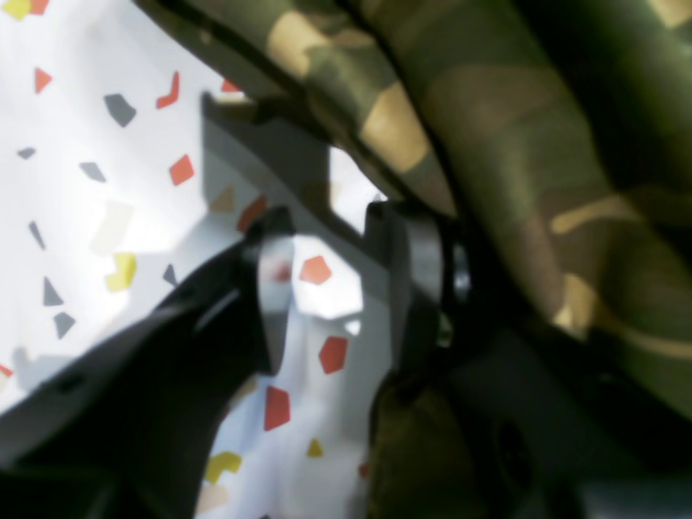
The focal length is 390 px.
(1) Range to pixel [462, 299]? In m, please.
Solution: 0.083
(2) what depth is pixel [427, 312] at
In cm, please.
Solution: 8.2
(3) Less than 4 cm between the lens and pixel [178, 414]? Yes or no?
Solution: No.
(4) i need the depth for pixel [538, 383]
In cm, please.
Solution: 6.4
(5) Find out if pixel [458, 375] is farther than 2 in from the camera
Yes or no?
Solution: Yes.
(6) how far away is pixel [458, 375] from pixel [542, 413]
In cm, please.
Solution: 2.7
